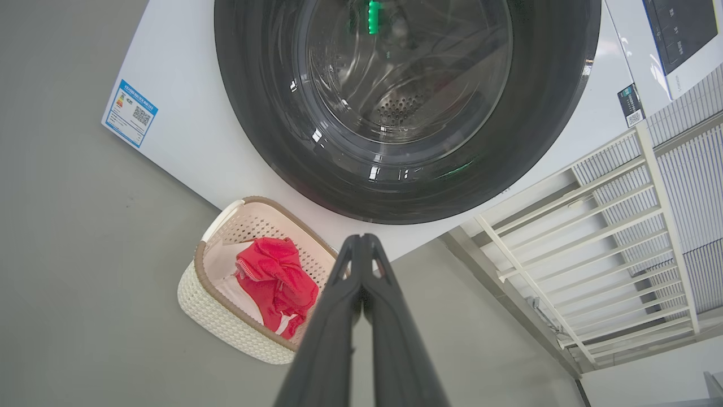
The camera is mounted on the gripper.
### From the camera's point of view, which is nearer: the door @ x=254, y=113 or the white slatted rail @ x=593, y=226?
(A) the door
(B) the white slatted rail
A

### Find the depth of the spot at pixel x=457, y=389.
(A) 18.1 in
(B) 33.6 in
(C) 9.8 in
B

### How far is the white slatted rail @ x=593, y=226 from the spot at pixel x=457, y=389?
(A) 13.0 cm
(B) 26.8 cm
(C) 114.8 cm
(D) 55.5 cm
C

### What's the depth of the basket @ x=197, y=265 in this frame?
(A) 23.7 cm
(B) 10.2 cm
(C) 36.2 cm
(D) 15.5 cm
C

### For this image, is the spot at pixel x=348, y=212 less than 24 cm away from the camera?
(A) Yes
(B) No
B

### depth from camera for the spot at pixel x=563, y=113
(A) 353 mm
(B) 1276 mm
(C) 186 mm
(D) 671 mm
A

